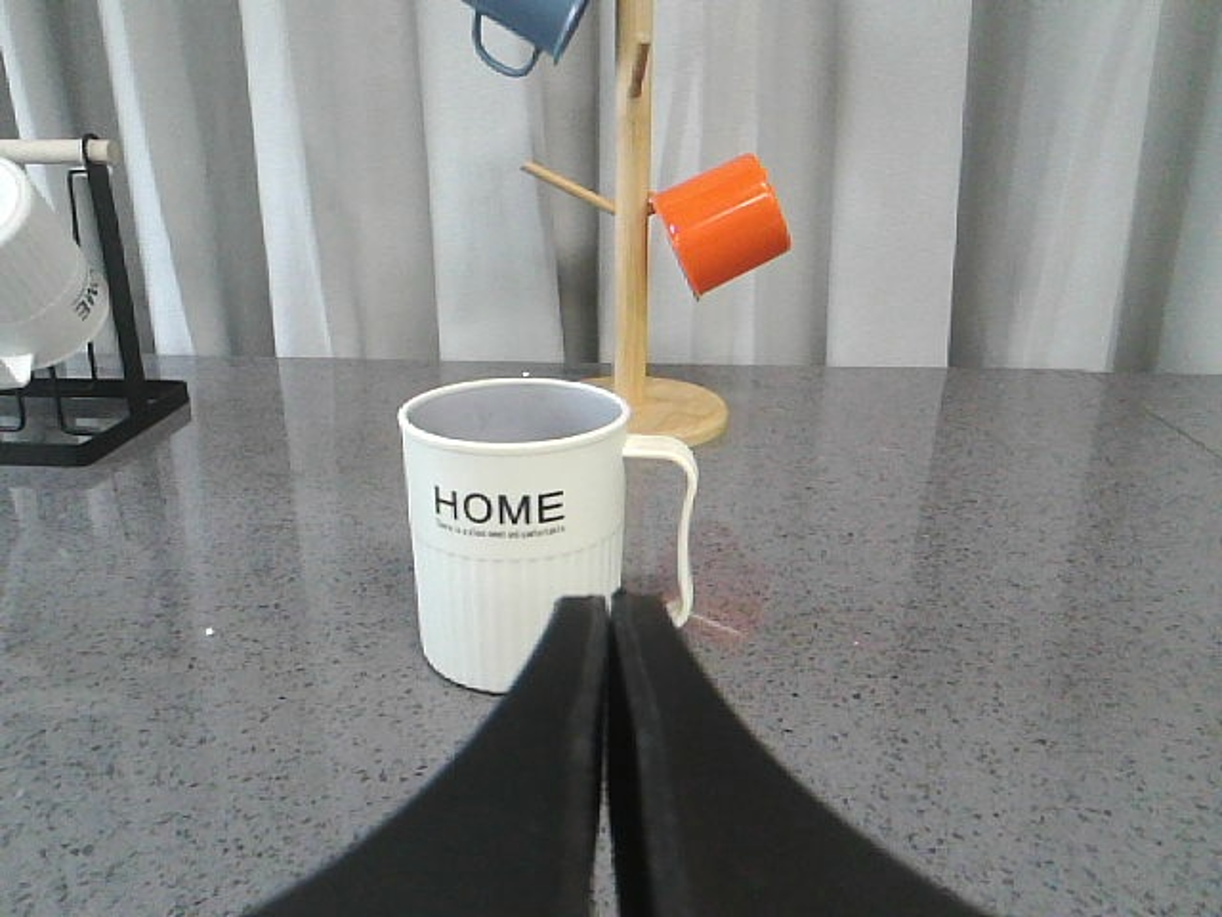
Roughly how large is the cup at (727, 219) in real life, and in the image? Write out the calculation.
True span ~ 6.8 cm
Opposite edges: (673, 246), (776, 196)
Span in pixels = sqrt((776 - 673)**2 + (246 - 196)**2) = 114 px
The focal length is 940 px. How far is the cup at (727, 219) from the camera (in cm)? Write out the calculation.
Depth = focal length * true span / span in pixels = 940 * 6.8 / 114 = 56.1 cm
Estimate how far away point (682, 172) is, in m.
0.701
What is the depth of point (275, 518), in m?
0.481
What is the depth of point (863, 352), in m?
0.747
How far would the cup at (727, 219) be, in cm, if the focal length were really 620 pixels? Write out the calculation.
Depth = focal length * true span / span in pixels = 620 * 6.8 / 114 = 37.0 cm
